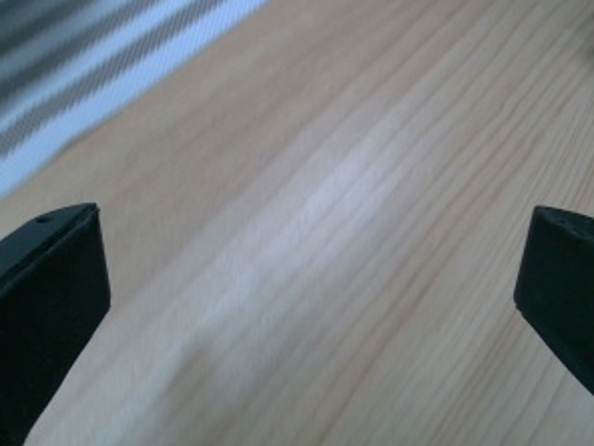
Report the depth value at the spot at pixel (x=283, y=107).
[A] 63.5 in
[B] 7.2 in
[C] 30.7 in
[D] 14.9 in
B
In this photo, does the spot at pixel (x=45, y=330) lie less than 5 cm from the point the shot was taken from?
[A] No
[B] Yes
A
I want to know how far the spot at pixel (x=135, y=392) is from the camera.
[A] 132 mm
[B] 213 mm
A
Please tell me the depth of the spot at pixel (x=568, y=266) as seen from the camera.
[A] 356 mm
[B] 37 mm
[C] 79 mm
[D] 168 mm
C
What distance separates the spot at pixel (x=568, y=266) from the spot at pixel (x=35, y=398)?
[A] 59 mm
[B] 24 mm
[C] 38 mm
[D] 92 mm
D
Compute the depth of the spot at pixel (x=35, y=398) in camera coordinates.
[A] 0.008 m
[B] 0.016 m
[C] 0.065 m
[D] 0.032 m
C
